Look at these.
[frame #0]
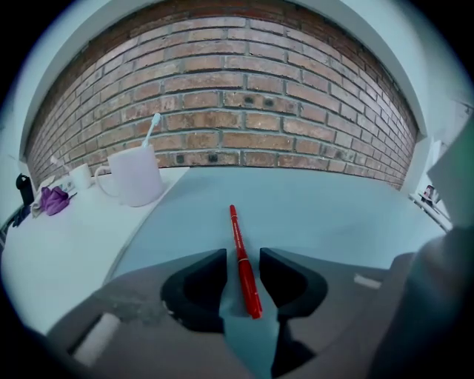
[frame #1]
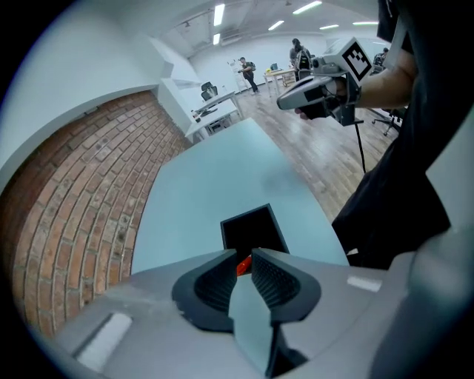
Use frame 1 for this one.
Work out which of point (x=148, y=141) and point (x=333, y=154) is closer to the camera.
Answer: It looks like point (x=148, y=141) is nearer.
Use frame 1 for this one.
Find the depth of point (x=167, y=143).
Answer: Maybe 95.1 cm.
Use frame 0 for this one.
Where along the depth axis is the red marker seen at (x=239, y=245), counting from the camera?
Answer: Its depth is about 10.9 cm.
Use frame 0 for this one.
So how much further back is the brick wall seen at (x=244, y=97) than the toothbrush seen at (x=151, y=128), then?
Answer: 9.4 cm behind.
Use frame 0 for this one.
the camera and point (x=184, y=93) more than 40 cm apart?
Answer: no
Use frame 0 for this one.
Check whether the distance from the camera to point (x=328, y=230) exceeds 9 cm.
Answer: yes
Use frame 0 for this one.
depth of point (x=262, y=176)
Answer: 28.9 cm, roughly.
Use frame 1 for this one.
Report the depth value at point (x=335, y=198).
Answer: Roughly 93.3 cm.
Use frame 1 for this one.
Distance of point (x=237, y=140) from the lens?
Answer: 53.8 cm from the camera.
